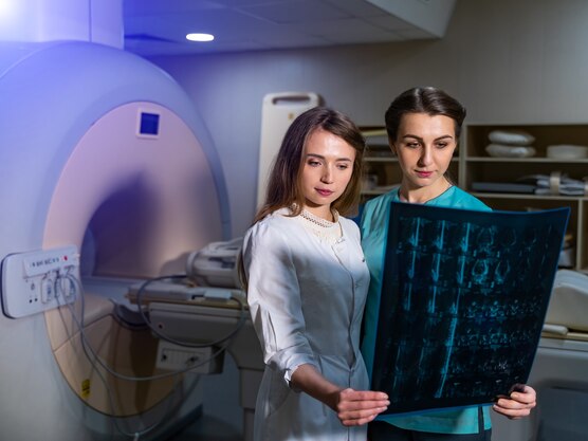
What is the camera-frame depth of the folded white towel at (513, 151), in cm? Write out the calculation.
Edges: (485, 149), (535, 153)
Actual size parallel to the image plane ≈ 29.1 cm
Size in pixels = √((535 - 485)² + (153 - 149)²) = 50 px
Focal length ≈ 700 px
Depth = focal length · actual size / size in pixels = 700 · 29.1 / 50 = 407.4 cm
